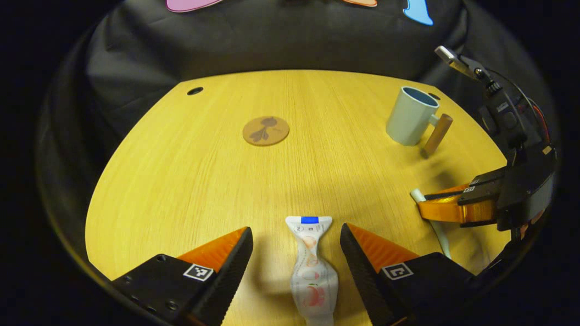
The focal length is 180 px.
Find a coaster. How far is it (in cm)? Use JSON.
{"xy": [266, 131], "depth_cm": 28.0}
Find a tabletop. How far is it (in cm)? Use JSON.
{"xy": [330, 121], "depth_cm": 30.9}
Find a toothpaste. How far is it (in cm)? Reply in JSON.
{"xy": [312, 273], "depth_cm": 12.1}
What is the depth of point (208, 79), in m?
0.490
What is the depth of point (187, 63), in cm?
43.9
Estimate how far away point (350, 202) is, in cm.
19.3
